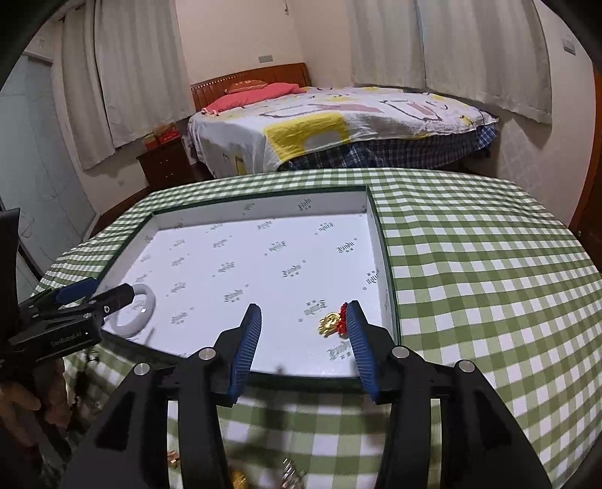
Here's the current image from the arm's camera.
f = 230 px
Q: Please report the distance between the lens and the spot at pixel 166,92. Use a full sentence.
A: The camera is separated from the spot at pixel 166,92 by 153.7 cm.
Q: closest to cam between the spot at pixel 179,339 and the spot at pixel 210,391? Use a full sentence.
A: Between the spot at pixel 179,339 and the spot at pixel 210,391, the lens is nearest to the spot at pixel 210,391.
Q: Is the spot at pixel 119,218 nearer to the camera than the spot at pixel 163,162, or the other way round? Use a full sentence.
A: Comparing the spot at pixel 163,162 and the spot at pixel 119,218, the smaller distance from the camera belongs to the spot at pixel 119,218.
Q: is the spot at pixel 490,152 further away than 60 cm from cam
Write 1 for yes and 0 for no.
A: 1
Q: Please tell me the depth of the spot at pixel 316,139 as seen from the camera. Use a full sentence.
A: From the viewpoint of this photo, the spot at pixel 316,139 is 50.1 cm away.
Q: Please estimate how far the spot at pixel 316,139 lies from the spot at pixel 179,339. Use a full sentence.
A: The segment joining the spot at pixel 316,139 and the spot at pixel 179,339 has a length of 49.5 cm.
